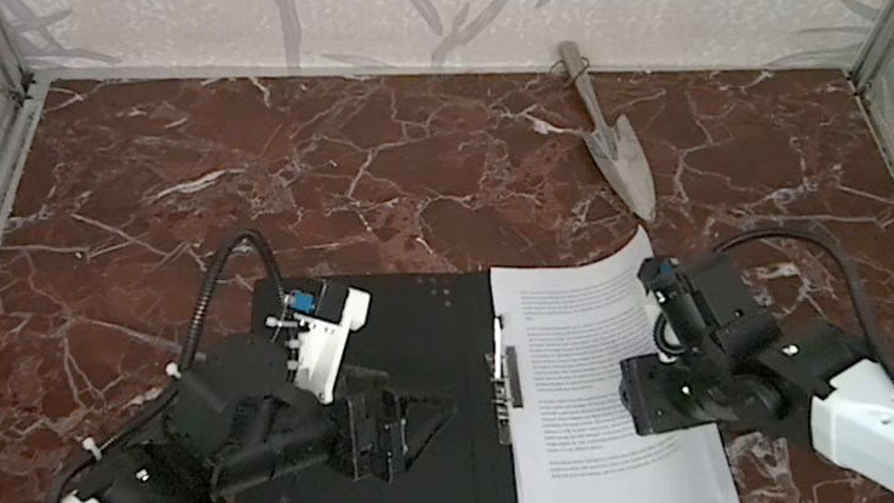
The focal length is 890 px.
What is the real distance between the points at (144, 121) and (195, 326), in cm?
64.9
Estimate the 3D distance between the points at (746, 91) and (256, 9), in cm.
68.1
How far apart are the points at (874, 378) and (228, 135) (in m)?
0.823
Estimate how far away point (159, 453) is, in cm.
63.5
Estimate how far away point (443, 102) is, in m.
1.211
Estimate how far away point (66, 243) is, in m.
1.064
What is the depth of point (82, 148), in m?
1.169
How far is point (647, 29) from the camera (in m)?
1.239
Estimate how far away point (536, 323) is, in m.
0.989
